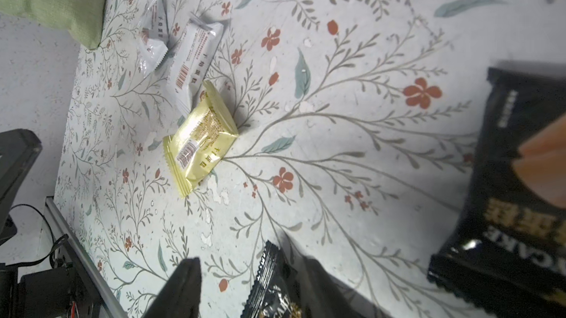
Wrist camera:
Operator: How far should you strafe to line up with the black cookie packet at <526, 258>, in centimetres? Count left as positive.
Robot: -8.9
